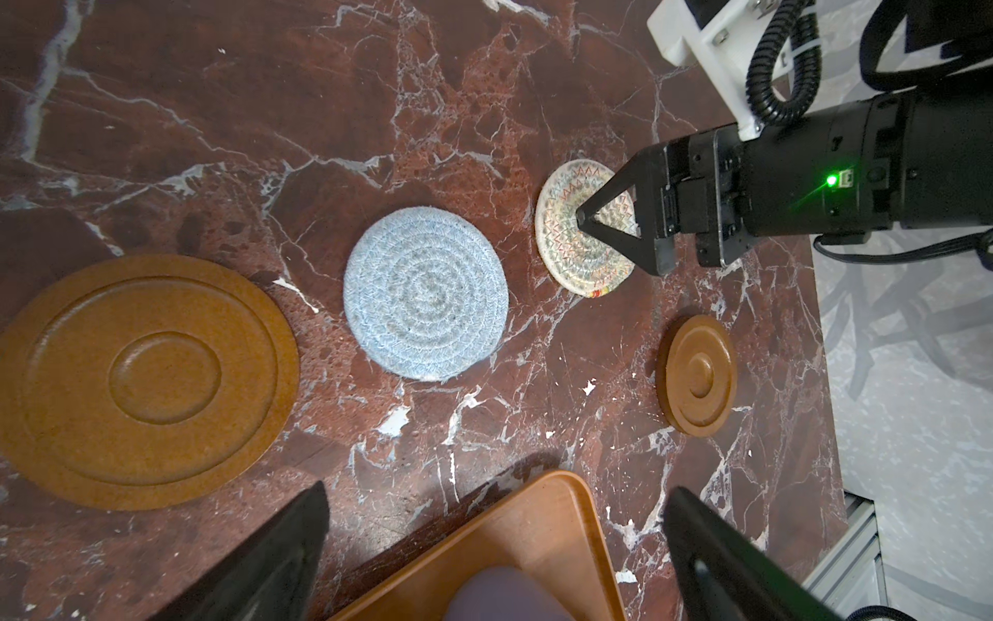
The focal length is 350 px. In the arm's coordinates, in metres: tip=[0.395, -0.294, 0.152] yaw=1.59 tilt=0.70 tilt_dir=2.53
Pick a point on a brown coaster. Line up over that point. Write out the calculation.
Brown coaster: at (150, 365)
Going straight down, the gripper lands at: (391, 414)
Error right in the image ≈ -0.113 m
Error up in the image ≈ 0.032 m
Image right, in the arm's axes = (cos(yaw), sin(yaw)) = (cos(1.59), sin(1.59)) = (-0.019, 1.000)
Image up, in the arm's axes = (-sin(yaw), cos(yaw)) = (-1.000, -0.019)
Move = error right × image right + error up × image up = -0.113 × (-0.019, 1.000) + 0.032 × (-1.000, -0.019) = (-0.030, -0.114) m
Target = tip + move = (0.395, -0.294) + (-0.030, -0.114) = (0.365, -0.408) m
Length of the move = √((-0.030)² + (-0.114)²) = 0.118 m
Lined up before the move (within 0.02 m)? 0.118 ≥ 0.02, so no
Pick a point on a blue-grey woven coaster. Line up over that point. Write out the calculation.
Blue-grey woven coaster: at (425, 281)
Going straight down, the gripper lands at: (391, 414)
Error right in the image ≈ 0.018 m
Error up in the image ≈ 0.079 m
Image right, in the arm's axes = (cos(yaw), sin(yaw)) = (cos(1.59), sin(1.59)) = (-0.019, 1.000)
Image up, in the arm's axes = (-sin(yaw), cos(yaw)) = (-1.000, -0.019)
Move = error right × image right + error up × image up = 0.018 × (-0.019, 1.000) + 0.079 × (-1.000, -0.019) = (-0.079, 0.016) m
Target = tip + move = (0.395, -0.294) + (-0.079, 0.016) = (0.316, -0.278) m
Length of the move = √((-0.079)² + 0.016²) = 0.081 m
Lined up before the move (within 0.02 m)? 0.081 ≥ 0.02, so no
